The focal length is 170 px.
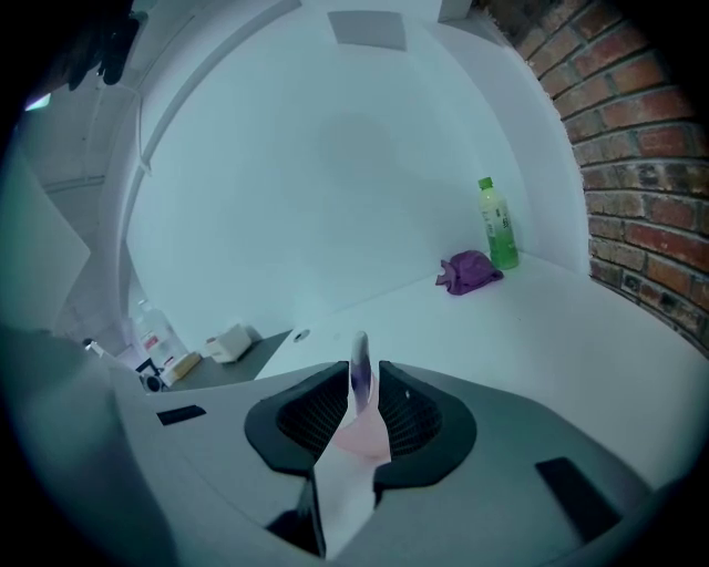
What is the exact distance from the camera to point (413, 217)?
43.3 centimetres

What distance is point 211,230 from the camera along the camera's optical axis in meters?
0.538

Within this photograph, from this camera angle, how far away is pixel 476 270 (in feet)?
1.106

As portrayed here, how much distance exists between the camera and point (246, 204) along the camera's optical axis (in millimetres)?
484

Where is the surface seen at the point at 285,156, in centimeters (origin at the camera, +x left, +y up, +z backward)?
(22.9, 38.6, -42.0)

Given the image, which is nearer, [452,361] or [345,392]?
[345,392]

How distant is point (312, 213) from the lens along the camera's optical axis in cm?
46.9

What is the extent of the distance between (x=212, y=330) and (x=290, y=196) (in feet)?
2.853

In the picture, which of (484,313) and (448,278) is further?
(448,278)

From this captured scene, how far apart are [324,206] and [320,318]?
37.3 cm

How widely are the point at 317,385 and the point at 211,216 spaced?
79.5 centimetres

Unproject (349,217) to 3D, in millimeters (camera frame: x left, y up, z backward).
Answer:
(28, 183, -459)

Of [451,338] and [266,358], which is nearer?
[451,338]

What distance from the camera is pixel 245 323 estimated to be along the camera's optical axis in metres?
0.663

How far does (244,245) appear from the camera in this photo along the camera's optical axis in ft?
1.757

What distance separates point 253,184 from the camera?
45.9cm

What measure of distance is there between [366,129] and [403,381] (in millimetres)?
556

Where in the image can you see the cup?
(360, 433)
